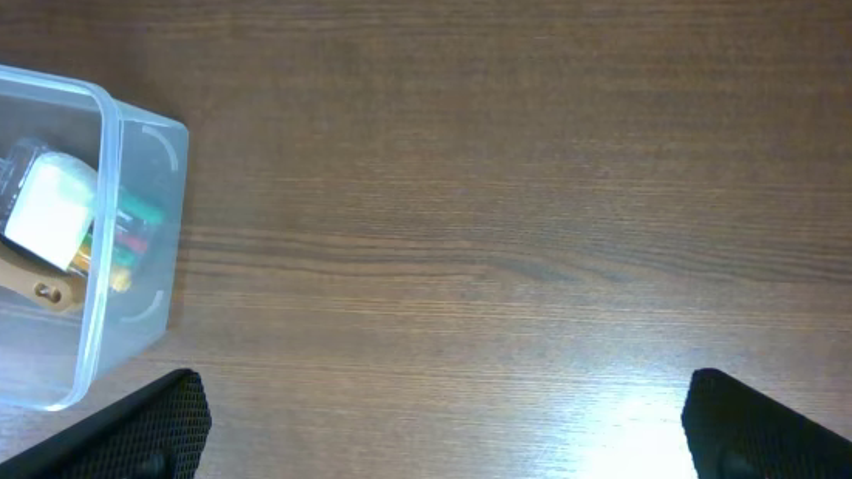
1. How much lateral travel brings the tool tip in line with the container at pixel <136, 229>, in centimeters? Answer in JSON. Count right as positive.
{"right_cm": -19.4}
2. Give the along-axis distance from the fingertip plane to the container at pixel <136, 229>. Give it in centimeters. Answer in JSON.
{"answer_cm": 21.1}
